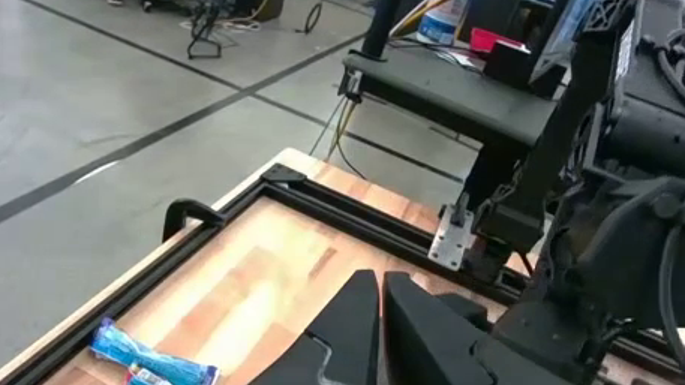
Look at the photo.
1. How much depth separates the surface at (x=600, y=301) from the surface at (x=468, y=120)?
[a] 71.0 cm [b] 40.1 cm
[a] 71.0 cm
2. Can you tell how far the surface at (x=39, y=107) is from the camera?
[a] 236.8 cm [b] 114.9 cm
[a] 236.8 cm
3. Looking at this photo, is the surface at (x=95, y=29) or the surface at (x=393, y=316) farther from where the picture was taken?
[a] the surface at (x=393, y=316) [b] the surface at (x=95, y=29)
[b] the surface at (x=95, y=29)
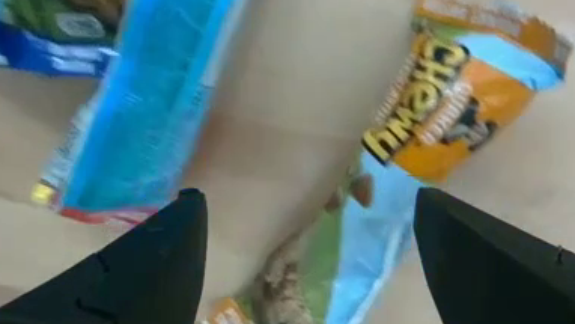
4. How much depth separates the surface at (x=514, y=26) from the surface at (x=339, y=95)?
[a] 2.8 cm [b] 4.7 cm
[a] 2.8 cm
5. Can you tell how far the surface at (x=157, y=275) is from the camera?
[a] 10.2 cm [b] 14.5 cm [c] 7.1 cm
[c] 7.1 cm
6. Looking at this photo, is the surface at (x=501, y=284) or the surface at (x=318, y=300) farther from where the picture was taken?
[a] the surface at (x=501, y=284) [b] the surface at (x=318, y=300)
[b] the surface at (x=318, y=300)
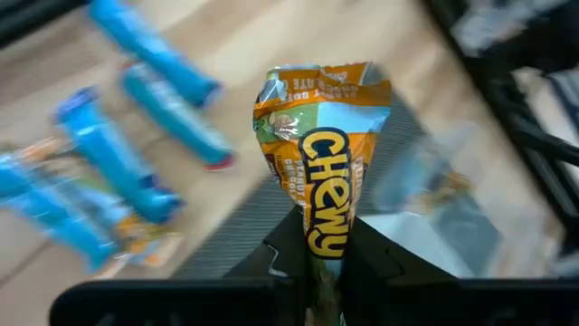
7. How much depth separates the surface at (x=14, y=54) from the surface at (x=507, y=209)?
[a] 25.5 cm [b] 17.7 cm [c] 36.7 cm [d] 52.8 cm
[a] 25.5 cm
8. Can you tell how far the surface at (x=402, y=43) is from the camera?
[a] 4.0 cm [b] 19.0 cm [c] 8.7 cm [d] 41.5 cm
[d] 41.5 cm
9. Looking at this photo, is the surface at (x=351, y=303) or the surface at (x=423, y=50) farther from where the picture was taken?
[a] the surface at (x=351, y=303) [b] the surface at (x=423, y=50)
[b] the surface at (x=423, y=50)
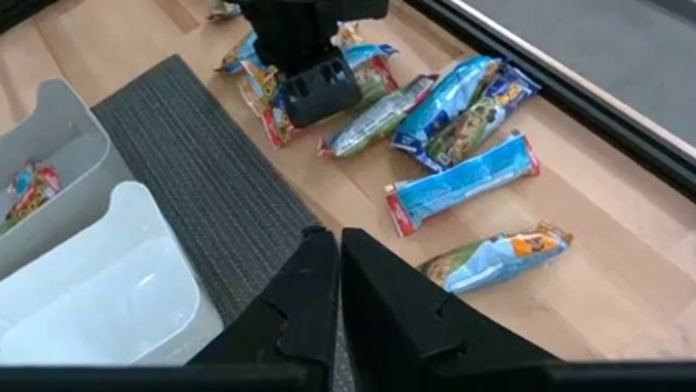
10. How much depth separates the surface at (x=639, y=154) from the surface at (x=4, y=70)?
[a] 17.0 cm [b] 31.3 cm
[a] 17.0 cm
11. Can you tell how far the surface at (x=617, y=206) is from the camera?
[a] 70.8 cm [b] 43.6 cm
[b] 43.6 cm
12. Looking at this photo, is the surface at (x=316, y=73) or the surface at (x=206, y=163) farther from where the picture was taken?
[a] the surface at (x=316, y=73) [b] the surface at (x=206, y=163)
[b] the surface at (x=206, y=163)
